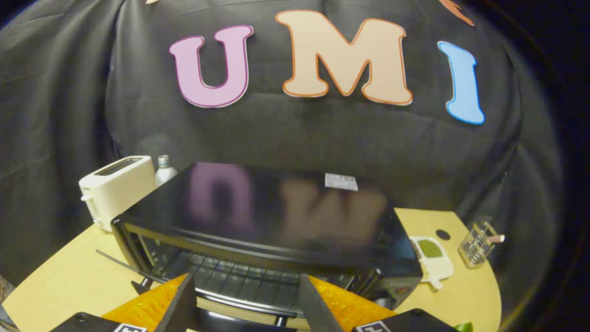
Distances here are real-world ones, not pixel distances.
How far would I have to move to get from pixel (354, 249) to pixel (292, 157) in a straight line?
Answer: I'd say 19.2 in.
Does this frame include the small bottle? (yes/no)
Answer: Yes
